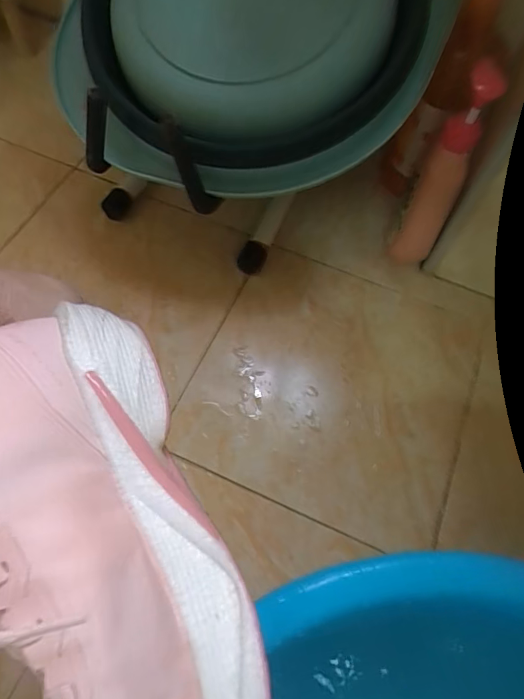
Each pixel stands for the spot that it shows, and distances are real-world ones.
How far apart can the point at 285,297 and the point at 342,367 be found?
113mm

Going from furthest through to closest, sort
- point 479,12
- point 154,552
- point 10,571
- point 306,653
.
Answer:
point 479,12, point 306,653, point 154,552, point 10,571

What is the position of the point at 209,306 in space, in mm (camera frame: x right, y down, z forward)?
(-65, -53, 553)

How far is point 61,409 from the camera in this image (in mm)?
192

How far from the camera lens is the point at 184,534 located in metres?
0.184

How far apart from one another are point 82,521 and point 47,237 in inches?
20.36

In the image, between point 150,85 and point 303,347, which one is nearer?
point 150,85

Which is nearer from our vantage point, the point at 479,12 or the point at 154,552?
the point at 154,552

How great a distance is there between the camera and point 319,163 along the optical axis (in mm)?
430

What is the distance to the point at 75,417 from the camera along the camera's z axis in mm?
195

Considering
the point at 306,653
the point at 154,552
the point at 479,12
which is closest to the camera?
the point at 154,552

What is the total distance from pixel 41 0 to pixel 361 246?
67.0 cm

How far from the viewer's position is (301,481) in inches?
18.20

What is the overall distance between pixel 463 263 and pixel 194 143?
0.350 meters

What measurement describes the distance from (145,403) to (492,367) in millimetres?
455

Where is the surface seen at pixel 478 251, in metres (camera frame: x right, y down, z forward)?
(0.258, -0.117, 0.533)

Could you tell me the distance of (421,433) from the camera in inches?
19.36

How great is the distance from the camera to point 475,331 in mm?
546

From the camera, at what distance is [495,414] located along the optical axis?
505mm

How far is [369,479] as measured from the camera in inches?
18.36

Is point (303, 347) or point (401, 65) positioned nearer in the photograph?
point (401, 65)

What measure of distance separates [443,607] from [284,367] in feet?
0.959

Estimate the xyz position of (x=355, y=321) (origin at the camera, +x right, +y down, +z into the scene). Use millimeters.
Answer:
(115, -35, 546)
